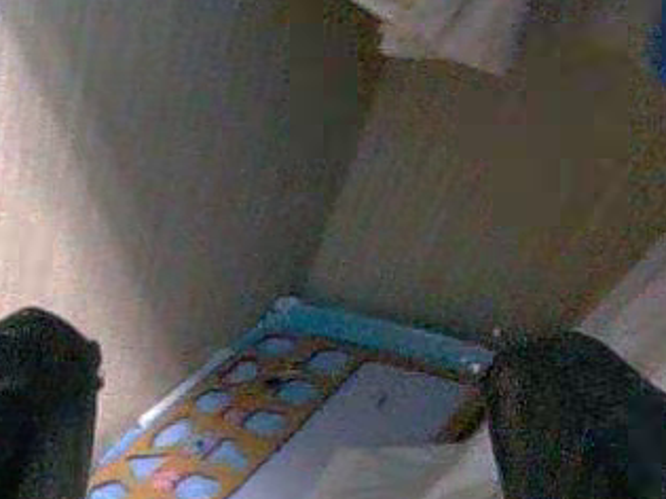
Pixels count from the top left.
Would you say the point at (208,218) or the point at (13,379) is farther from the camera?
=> Farther: the point at (208,218)
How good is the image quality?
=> The image is grainy and blurry, with dim, uneven lighting that is brighter on the left.
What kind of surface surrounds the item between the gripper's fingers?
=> Plain brownish, cardboard-like panels
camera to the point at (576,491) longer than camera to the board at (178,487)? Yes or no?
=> No.
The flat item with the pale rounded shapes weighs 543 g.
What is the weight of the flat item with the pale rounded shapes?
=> It weighs 543 g.
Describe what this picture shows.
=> Two dark gripper fingers are on either side of a flat, blue-edged item with pale rounded shapes on an orange-yellow background, with plain brownish panels behind it.
